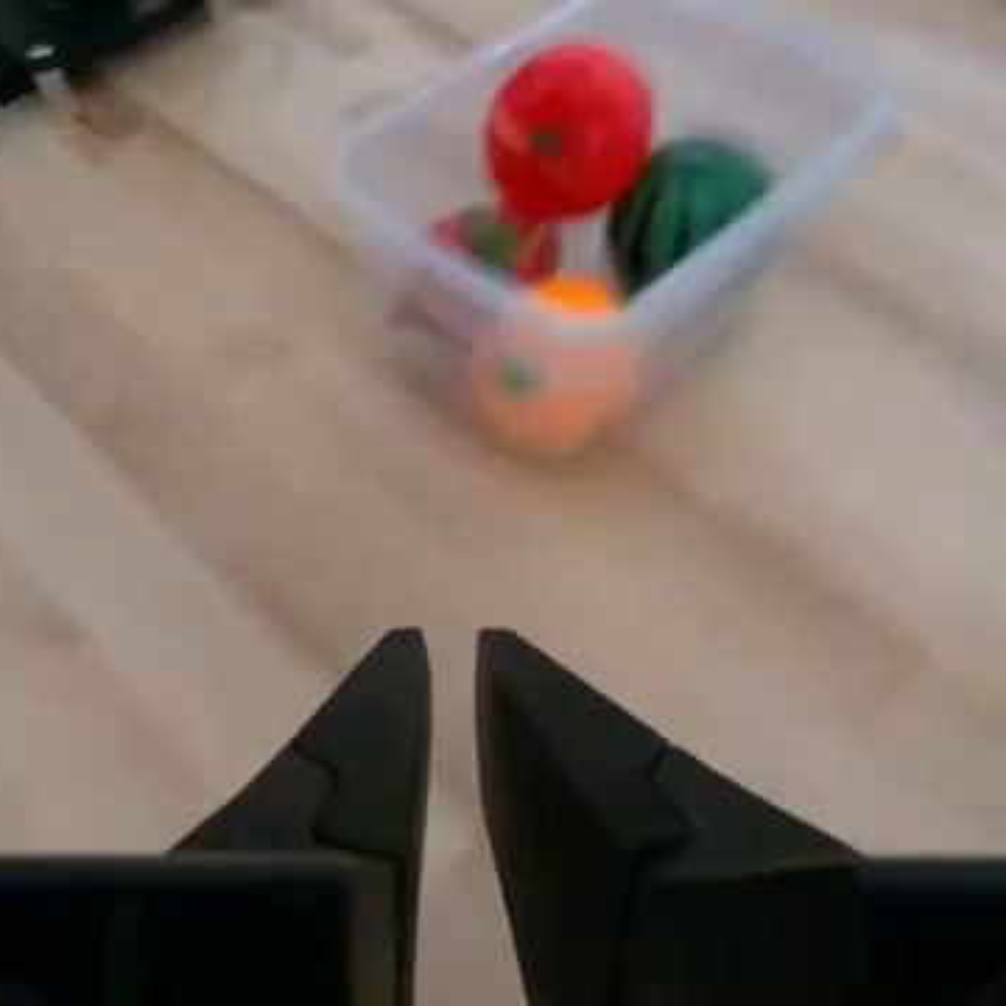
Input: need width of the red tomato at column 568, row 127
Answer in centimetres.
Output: The red tomato at column 568, row 127 is approximately 6.0 cm in width.
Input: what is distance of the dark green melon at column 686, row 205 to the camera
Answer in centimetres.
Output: Relative to the camera, the dark green melon at column 686, row 205 sits at a depth of 30.8 cm.
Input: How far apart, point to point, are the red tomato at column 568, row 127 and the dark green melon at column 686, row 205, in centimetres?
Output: The dark green melon at column 686, row 205 lies at a distance from the red tomato at column 568, row 127 of about 4.9 cm.
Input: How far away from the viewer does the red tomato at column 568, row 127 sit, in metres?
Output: The distance from the camera to the red tomato at column 568, row 127 is 0.300 m.
